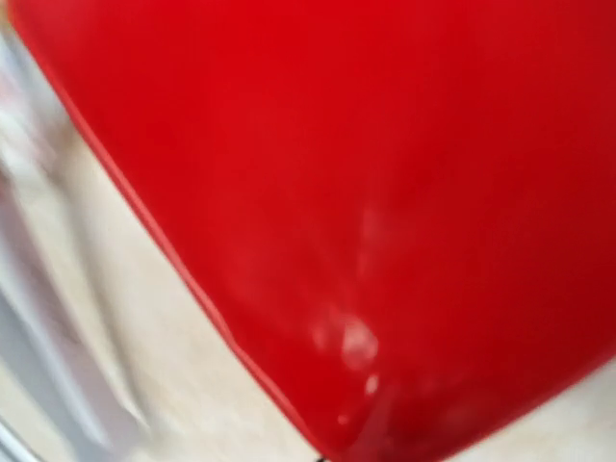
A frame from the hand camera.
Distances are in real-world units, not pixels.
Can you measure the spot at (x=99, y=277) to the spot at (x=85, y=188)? Around 38 millimeters.
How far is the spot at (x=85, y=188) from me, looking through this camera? I'd estimate 192 millimeters.
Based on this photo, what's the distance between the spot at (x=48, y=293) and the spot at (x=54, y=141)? Around 65 millimeters, point to point.
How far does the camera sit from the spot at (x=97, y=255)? It's roughly 195 millimeters from the lens.
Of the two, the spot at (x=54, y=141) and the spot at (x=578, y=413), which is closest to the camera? It's the spot at (x=578, y=413).
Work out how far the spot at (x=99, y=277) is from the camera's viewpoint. Around 196 millimeters.
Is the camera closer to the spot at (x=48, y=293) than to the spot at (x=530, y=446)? No
